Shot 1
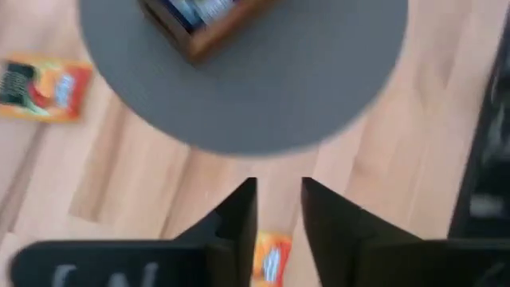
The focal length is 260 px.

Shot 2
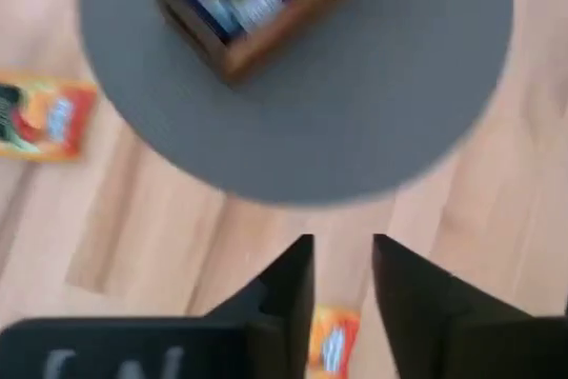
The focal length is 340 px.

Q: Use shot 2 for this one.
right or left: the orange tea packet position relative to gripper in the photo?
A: left
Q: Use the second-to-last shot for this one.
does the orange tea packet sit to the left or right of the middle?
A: left
